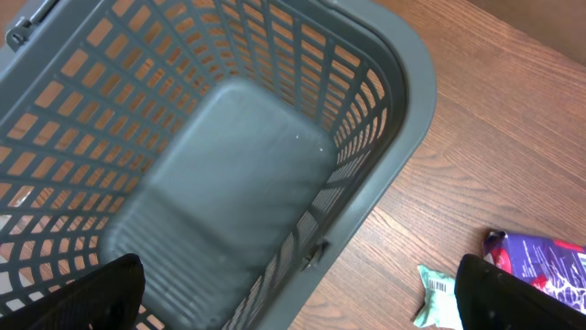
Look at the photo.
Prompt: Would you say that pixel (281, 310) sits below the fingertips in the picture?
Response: Yes.

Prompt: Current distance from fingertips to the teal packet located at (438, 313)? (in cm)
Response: 42.6 centimetres.

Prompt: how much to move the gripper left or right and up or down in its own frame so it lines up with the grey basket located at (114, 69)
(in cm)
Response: Left: 18.3 centimetres; up: 2.9 centimetres.

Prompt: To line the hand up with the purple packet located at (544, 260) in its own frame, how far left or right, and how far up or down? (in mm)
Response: Right: 323 millimetres; down: 204 millimetres.

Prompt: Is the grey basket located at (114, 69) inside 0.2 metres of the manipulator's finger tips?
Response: No.

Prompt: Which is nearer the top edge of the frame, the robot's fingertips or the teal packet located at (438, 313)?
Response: The robot's fingertips.

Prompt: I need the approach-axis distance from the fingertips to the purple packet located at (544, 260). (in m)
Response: 0.218 metres.

